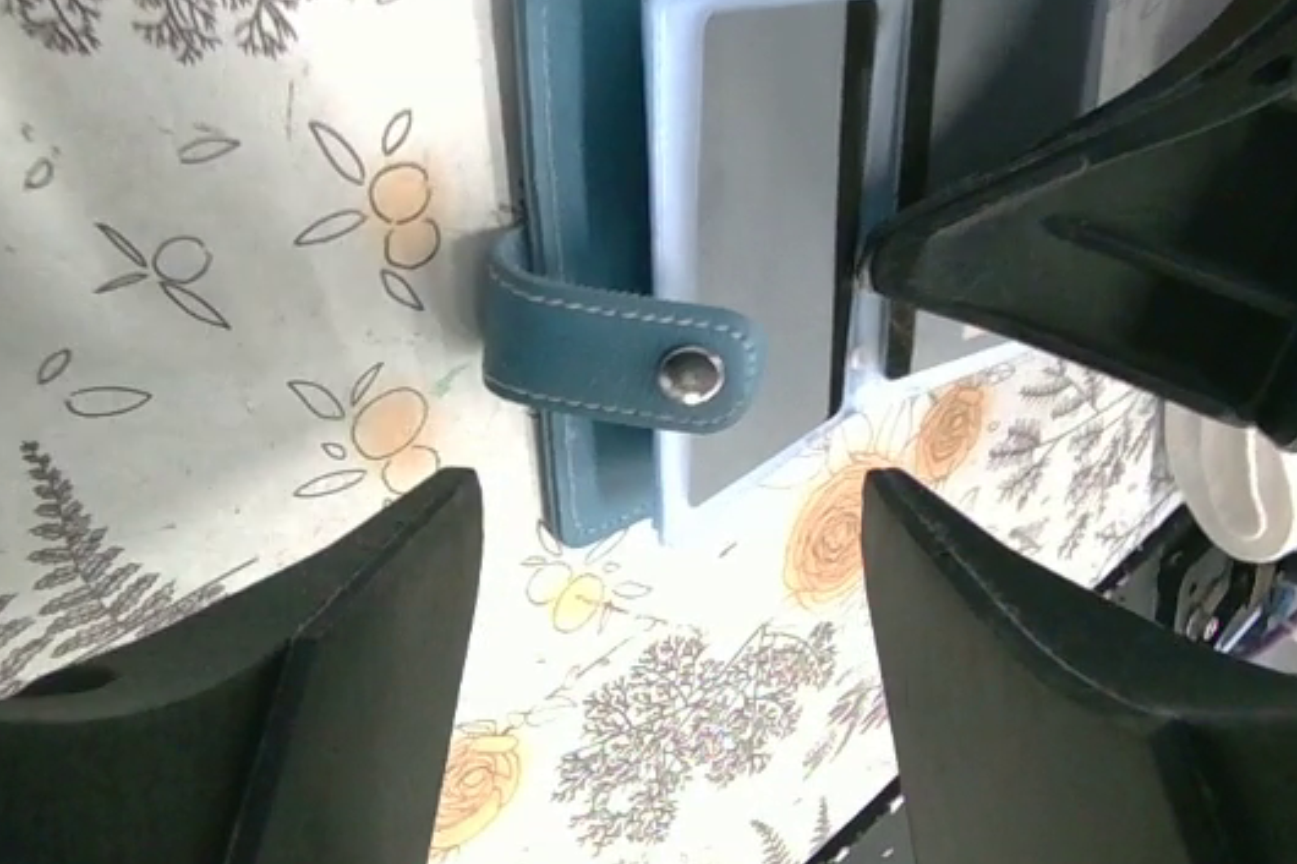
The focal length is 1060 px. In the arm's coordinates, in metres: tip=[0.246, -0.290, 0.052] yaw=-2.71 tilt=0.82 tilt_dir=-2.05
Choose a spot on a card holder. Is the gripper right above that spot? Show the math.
Card holder: at (595, 346)
Going straight down, the gripper lands at: (585, 421)
Gap right in the picture ≈ 0.002 m
Gap up in the picture ≈ 0.012 m
Picture right, in the arm's axes = (cos(yaw), sin(yaw)) = (cos(-2.71), sin(-2.71)) = (-0.908, -0.418)
Picture up, in the arm's axes = (-sin(yaw), cos(yaw)) = (0.418, -0.908)
Move = gap right * picture right + gap up * picture up = 0.002 * (-0.908, -0.418) + 0.012 * (0.418, -0.908) = (0.003, -0.012) m
Target = tip + move = (0.246, -0.290) + (0.003, -0.012) = (0.249, -0.302) m
Length of the move = sqrt(0.003^2 + (-0.012)^2) = 0.012 m
Lined up (within 0.02 m)? 0.012 < 0.02, so yes
